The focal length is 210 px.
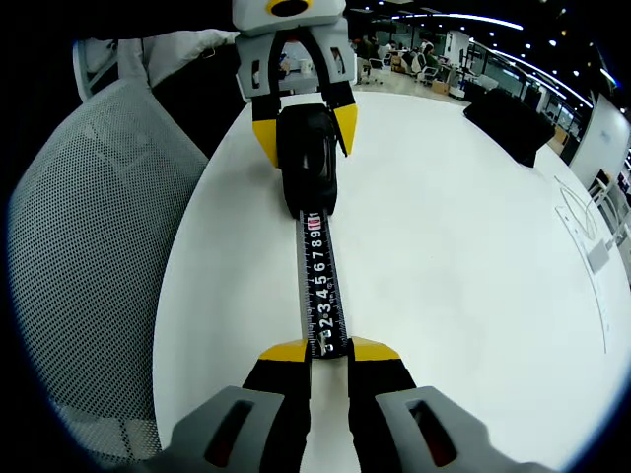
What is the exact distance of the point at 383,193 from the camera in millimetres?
203

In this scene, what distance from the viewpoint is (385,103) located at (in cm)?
37.6

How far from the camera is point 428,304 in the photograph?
0.447ft

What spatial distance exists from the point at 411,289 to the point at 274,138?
0.163 m

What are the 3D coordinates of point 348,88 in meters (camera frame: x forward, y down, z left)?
(0.137, -0.126, -0.020)

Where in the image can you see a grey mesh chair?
(88, 246)

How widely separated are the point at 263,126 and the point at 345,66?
0.281 ft

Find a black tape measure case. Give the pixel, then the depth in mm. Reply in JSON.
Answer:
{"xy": [307, 157], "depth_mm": 143}

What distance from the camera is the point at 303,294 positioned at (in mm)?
147

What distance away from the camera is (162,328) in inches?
5.01

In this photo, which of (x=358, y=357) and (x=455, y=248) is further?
(x=455, y=248)

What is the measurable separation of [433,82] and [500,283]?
4.735 metres

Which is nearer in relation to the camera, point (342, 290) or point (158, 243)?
point (342, 290)

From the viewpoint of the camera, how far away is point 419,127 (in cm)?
30.6

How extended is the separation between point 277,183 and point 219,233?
82mm

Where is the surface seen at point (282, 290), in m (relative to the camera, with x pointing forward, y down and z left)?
(0.149, 0.036, 0.030)

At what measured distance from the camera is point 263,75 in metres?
0.125

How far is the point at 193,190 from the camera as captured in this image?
0.818ft

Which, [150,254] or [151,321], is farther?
[150,254]
